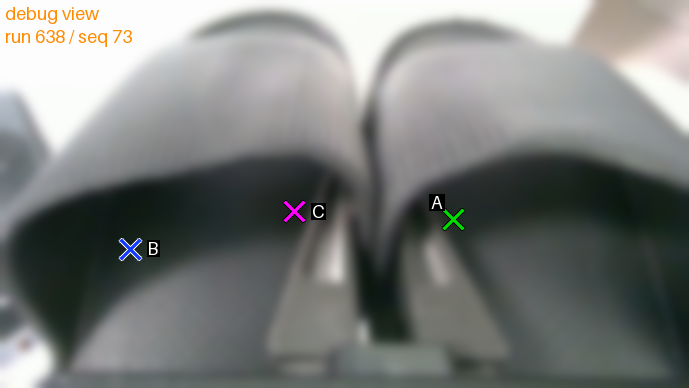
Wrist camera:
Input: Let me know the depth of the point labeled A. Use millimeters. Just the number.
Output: 117
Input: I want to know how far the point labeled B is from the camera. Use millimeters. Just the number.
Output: 115
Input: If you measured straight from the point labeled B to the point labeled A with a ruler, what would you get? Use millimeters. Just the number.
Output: 107
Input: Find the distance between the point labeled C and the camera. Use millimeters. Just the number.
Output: 120
